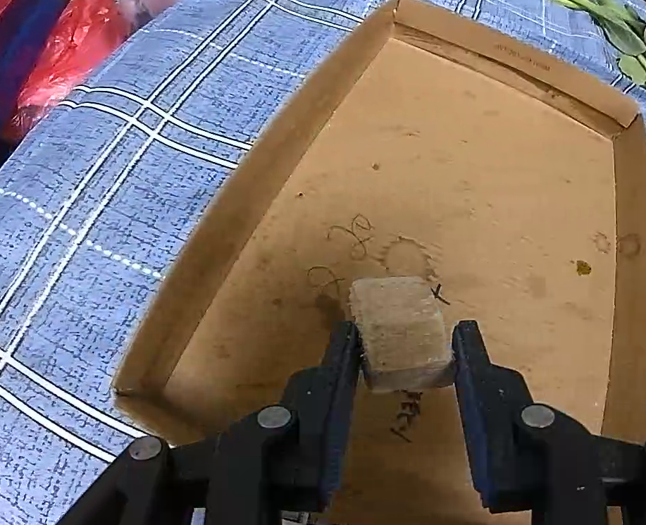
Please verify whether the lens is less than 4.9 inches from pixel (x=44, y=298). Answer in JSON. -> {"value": false}
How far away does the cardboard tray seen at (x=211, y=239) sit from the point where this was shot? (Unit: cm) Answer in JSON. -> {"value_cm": 17.2}
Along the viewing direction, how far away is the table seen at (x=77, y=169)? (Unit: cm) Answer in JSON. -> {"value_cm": 20.1}
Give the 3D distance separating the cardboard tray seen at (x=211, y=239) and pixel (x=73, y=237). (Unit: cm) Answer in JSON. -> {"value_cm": 8.0}
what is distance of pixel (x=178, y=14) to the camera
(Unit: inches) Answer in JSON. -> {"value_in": 10.8}
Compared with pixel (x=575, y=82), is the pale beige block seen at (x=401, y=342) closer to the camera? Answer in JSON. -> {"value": true}
